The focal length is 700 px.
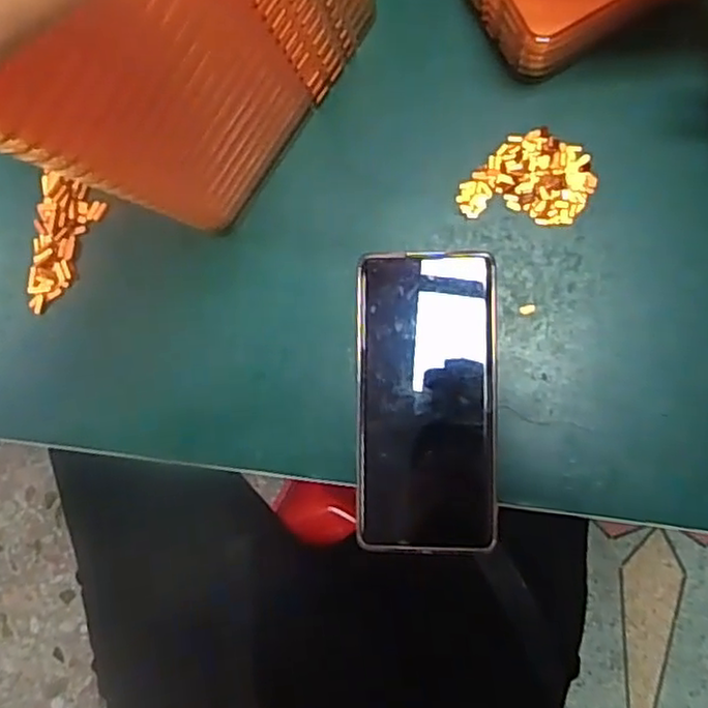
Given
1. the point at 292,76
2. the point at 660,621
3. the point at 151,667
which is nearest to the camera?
the point at 292,76

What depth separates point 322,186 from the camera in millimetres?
394

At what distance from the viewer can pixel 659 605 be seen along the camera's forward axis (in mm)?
1174

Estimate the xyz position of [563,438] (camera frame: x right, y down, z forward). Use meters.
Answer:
(0.115, 0.046, 0.385)

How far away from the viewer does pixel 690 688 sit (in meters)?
1.186

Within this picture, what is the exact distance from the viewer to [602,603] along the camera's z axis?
3.834 ft

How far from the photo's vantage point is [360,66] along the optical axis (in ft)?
1.322

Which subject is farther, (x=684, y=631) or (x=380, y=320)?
(x=684, y=631)

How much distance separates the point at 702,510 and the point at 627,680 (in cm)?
97.1

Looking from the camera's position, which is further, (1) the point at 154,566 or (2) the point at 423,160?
(1) the point at 154,566

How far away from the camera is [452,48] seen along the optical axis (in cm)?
39.8

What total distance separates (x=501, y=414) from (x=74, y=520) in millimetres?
443

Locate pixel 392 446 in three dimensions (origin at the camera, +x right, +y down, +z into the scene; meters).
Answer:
(0.021, 0.051, 0.387)

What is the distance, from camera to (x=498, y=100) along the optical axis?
39.2 cm

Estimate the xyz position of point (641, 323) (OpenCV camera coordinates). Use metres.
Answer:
(0.157, -0.017, 0.384)

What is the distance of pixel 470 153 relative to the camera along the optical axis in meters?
0.392

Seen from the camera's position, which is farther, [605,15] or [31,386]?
[31,386]

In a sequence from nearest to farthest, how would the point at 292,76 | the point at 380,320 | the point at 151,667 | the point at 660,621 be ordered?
1. the point at 292,76
2. the point at 380,320
3. the point at 151,667
4. the point at 660,621

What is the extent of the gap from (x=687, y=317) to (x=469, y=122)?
16.1cm

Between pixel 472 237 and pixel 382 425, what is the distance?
0.379 ft

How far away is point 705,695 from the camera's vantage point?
3.897 ft

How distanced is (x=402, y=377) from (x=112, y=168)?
18.3 centimetres

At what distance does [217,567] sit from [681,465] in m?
0.386
